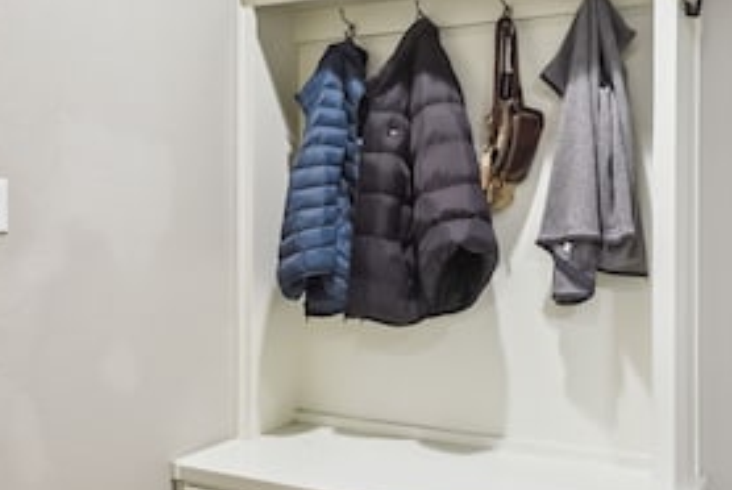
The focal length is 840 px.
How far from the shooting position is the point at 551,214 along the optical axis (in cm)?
203

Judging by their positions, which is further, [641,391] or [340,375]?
[340,375]

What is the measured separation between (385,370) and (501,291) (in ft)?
1.44

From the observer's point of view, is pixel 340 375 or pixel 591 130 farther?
pixel 340 375

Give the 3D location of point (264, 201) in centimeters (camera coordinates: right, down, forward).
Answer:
(-29, -13, 244)

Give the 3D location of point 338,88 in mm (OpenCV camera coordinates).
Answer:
(-76, -436, 2314)

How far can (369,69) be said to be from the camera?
243 cm

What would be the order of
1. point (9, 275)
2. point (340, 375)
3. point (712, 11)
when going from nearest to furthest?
1. point (9, 275)
2. point (712, 11)
3. point (340, 375)

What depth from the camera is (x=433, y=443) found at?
240 cm

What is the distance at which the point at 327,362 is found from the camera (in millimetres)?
2608

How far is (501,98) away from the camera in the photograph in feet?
7.32

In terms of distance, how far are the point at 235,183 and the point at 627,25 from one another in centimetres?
114

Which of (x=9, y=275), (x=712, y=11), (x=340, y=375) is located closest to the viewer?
(x=9, y=275)

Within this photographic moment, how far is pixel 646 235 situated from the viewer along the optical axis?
2117 mm

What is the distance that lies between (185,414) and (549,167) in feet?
3.85

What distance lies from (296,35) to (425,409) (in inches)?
46.6

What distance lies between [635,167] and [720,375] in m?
0.56

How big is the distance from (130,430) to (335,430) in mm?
670

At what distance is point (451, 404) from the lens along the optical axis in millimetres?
2412

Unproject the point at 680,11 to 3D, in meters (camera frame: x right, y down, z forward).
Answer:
(0.71, -0.53, 1.87)

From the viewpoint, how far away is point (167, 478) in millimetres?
2216

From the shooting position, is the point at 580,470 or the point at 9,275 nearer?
the point at 9,275

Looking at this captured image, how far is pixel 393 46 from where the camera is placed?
7.94 feet
